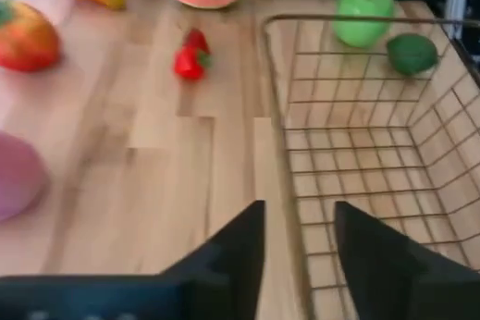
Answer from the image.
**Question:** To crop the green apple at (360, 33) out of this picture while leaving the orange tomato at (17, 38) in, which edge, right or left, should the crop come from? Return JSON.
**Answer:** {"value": "right"}

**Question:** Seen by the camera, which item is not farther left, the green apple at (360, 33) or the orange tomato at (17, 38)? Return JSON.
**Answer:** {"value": "the green apple"}

